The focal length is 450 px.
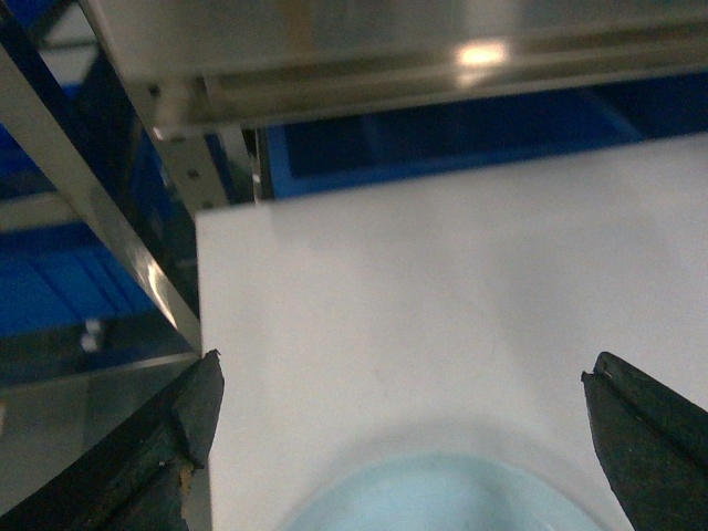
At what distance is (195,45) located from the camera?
204mm

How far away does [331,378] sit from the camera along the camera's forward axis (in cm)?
25.2

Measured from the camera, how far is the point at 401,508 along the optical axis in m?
0.21

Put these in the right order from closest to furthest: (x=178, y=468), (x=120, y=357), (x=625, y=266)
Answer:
(x=178, y=468) → (x=625, y=266) → (x=120, y=357)

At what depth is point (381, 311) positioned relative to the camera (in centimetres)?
27.5

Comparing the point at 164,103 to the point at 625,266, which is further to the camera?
the point at 625,266

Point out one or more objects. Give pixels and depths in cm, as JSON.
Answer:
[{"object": "blue plate", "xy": [443, 498], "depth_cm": 21.5}]

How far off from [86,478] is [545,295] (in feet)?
0.88

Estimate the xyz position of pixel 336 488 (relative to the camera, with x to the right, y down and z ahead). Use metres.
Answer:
(-0.011, 0.101, 0.209)

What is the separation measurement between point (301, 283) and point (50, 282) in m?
0.60

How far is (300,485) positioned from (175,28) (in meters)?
0.22

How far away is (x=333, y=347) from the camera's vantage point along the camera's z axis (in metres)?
0.26

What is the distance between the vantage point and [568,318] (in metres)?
0.27

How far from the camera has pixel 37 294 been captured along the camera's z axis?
70.3 centimetres

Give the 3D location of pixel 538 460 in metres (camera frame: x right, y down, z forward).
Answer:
(0.092, 0.096, 0.229)

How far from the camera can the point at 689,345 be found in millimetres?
264

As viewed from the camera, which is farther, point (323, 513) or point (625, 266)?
point (625, 266)

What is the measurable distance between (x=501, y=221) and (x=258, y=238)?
16.9 centimetres
